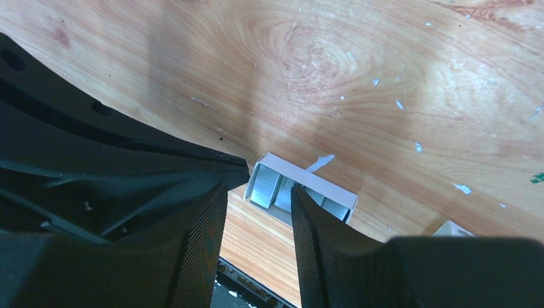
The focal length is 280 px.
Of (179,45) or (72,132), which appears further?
(179,45)

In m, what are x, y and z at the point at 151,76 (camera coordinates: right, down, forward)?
(-0.078, -0.050, 0.180)

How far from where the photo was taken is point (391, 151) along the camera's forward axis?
0.422 feet

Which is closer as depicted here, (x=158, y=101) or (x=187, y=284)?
(x=187, y=284)

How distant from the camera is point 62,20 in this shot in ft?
0.652

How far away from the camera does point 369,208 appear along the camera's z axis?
144mm

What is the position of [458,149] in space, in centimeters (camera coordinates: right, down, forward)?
(8.0, -0.1, 11.5)

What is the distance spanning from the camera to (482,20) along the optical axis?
9.7cm

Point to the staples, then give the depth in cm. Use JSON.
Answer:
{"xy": [264, 186], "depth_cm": 15.5}

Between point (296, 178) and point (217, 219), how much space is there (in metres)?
0.049

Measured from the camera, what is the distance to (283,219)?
15.8 centimetres

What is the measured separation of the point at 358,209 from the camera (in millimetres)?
147

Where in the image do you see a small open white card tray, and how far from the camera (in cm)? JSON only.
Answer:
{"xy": [313, 178], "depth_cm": 14.9}

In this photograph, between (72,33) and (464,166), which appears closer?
(464,166)

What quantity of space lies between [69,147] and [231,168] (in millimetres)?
74

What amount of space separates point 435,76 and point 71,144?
14.3 cm

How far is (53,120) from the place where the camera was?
105mm

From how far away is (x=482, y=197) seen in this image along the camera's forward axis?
118 mm

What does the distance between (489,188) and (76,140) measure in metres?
0.168
